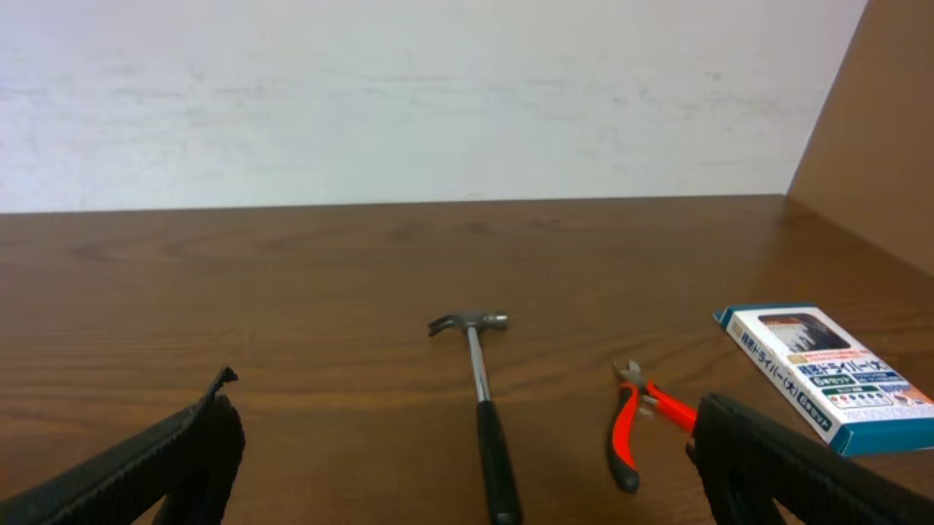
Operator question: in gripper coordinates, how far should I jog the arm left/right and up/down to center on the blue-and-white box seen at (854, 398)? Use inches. right: 10 and down: 5
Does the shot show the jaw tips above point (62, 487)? yes
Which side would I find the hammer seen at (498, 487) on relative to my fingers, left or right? right
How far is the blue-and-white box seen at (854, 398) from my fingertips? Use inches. 13
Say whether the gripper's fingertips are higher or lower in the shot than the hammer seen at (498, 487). higher
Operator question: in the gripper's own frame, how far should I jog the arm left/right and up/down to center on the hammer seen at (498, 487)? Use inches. right: 1 and down: 6
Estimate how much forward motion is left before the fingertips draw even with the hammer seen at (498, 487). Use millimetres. 113
